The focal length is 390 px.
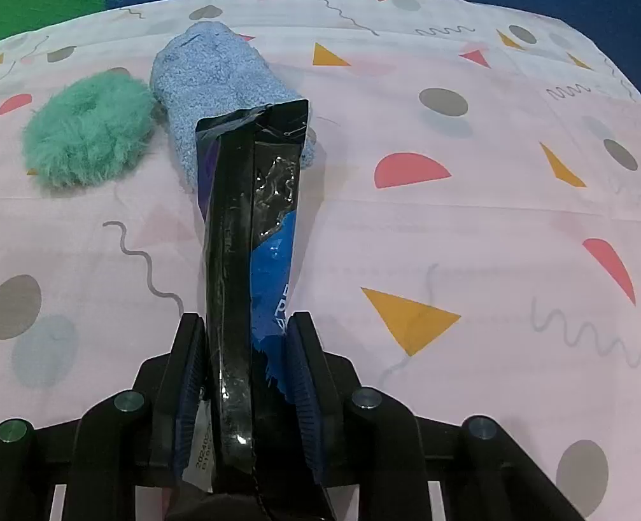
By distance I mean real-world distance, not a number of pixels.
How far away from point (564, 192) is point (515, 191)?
35mm

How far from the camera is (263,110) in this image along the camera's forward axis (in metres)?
0.137

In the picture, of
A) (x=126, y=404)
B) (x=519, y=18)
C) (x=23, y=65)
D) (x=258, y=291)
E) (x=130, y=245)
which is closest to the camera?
(x=126, y=404)

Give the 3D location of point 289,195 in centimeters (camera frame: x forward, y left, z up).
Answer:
(12.7, 1.0, 2.1)

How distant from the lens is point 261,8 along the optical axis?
0.293 meters

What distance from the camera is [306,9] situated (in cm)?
29.2

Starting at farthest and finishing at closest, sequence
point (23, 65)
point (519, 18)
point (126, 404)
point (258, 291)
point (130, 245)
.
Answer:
point (519, 18) > point (23, 65) > point (130, 245) > point (258, 291) > point (126, 404)

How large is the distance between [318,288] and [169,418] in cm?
7.8

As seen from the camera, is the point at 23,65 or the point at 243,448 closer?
the point at 243,448

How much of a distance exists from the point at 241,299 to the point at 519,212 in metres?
0.136

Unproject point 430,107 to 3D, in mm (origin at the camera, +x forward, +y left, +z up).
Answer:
(212, -68, 87)

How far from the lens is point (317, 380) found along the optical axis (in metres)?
0.089

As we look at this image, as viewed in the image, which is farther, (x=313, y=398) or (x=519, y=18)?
(x=519, y=18)

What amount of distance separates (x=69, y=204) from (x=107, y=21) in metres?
0.262

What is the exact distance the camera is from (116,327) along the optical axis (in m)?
0.125

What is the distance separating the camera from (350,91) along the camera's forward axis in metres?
0.216

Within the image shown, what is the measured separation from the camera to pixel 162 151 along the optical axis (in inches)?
7.06

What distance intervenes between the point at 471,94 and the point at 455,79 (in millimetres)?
20

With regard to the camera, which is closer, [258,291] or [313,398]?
[313,398]

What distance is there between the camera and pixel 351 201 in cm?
16.5

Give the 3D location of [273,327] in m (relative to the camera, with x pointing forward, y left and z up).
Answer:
(0.111, 0.013, -0.019)

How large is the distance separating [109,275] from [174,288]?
0.029 meters

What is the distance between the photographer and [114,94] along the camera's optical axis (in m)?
0.172
